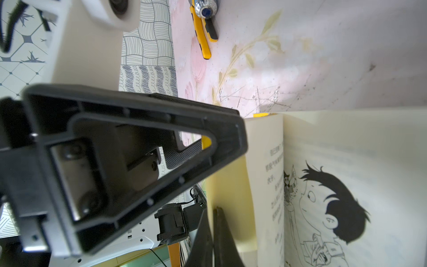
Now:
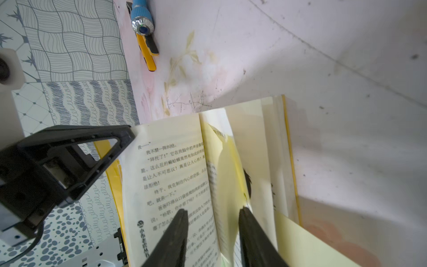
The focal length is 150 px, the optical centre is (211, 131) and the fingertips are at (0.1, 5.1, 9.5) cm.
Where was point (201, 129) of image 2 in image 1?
[284, 134]
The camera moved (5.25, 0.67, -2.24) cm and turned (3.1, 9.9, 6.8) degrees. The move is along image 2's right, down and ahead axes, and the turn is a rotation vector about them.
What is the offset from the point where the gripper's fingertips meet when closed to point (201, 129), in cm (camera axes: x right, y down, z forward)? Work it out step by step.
Match in image 1: (284, 134)
Lens distortion: small
With the camera's turn undone = (284, 134) rotated by (-3.1, -9.9, -6.8) degrees = (255, 135)
Shift in x = 255 - 201 = 54 px
Pixels from centre = 255 - 211 = 44 px
Depth = (focal length × move right - pixels from centre × move ahead) / shift = (150 × 5.25 - 44 × (-2.24)) / 54 = (787.5 - (-98.56)) / 54 = 886.06 / 54 = 16.4 cm
Right of the camera = (x - centre x) × depth / focal length = (201 - 211) × 16.4 / 150 = -1.1 cm
Down from the camera = (y - centre y) × depth / focal length = (129 - 131) × 16.4 / 150 = -0.2 cm
Offset = (right, down, depth) - fingertips = (-1.1, -0.2, 16.4) - (0.1, 5.1, 9.5) = (-1.2, -5.3, 6.9) cm
If I closed now, would that point be between the fingertips? no
